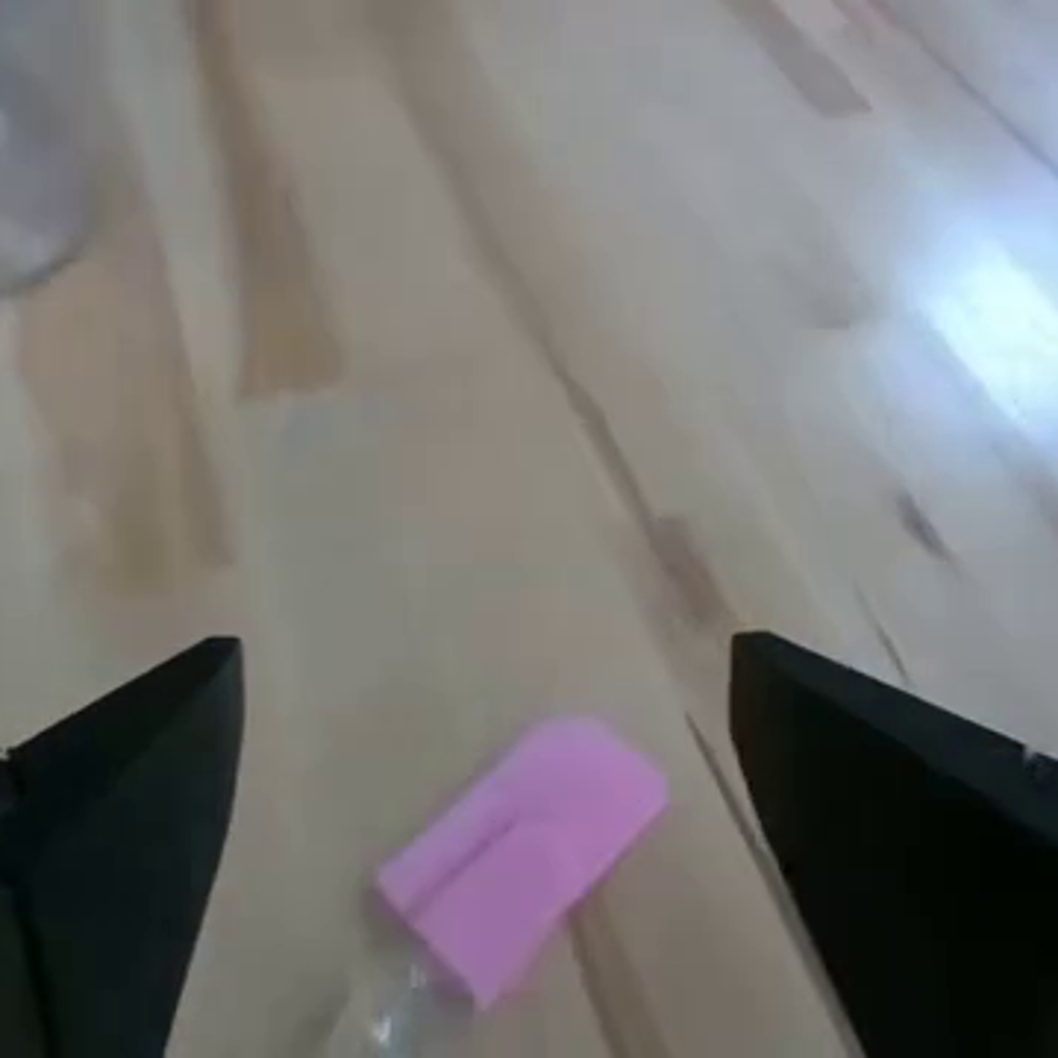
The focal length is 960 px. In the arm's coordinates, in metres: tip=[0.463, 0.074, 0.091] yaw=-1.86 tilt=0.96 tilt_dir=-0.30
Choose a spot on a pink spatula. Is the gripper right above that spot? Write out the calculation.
Pink spatula: at (521, 862)
Going straight down, the gripper lands at: (468, 896)
Offset right in the picture ≈ 0.010 m
Offset up in the picture ≈ 0.007 m
Picture right, in the arm's axes = (cos(yaw), sin(yaw)) = (cos(-1.86), sin(-1.86)) = (-0.285, -0.958)
Picture up, in the arm's axes = (-sin(yaw), cos(yaw)) = (0.958, -0.285)
Move = offset right × picture right + offset up × picture up = 0.010 × (-0.285, -0.958) + 0.007 × (0.958, -0.285) = (0.004, -0.012) m
Target = tip + move = (0.463, 0.074) + (0.004, -0.012) = (0.467, 0.062) m
Length of the move = √(0.004² + (-0.012)²) = 0.013 m
Lined up (within 0.02 m)? 0.013 < 0.02, so yes
